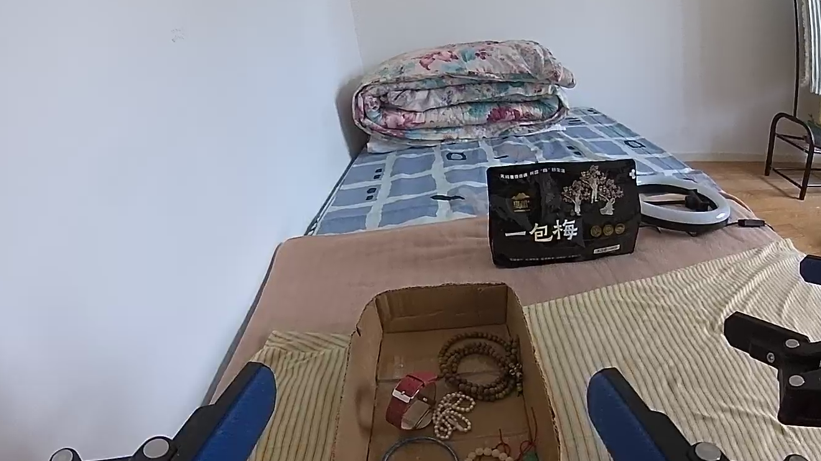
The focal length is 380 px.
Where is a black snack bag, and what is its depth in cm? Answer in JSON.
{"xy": [563, 214], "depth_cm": 54.1}
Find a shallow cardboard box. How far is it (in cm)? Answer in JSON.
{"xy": [358, 403], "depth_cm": 34.8}
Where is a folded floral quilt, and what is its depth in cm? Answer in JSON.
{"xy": [464, 89], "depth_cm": 116.5}
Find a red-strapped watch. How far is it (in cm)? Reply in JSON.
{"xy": [411, 397], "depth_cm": 32.3}
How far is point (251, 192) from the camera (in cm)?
61.9
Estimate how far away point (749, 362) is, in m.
0.324
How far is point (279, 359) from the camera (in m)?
0.458
